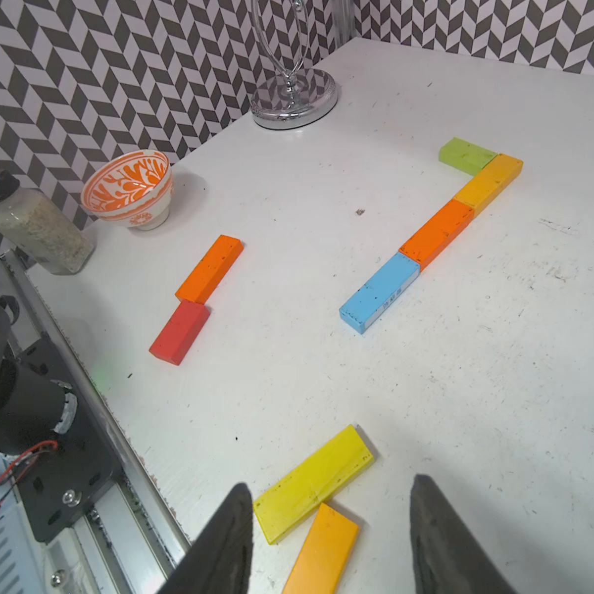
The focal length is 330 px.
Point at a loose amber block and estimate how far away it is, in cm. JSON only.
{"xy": [322, 553], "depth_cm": 21.2}
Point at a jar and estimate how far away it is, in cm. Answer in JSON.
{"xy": [38, 226], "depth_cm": 37.2}
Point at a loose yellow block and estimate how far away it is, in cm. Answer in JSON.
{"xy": [299, 491], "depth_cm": 23.3}
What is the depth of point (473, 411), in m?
0.251
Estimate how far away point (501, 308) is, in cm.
29.4
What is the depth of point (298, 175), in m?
0.454
